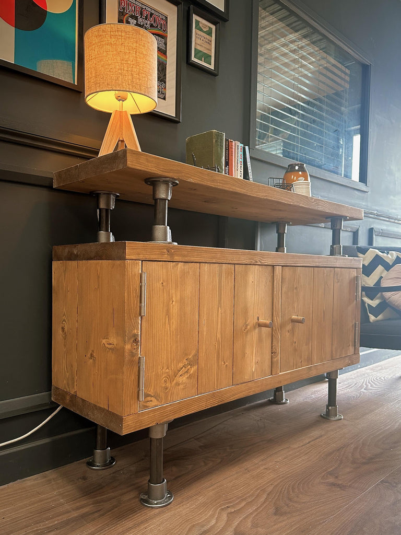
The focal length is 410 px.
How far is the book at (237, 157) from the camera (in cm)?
157.8
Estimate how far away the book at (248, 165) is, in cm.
165.0
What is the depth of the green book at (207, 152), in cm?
148.5
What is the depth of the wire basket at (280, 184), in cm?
183.9
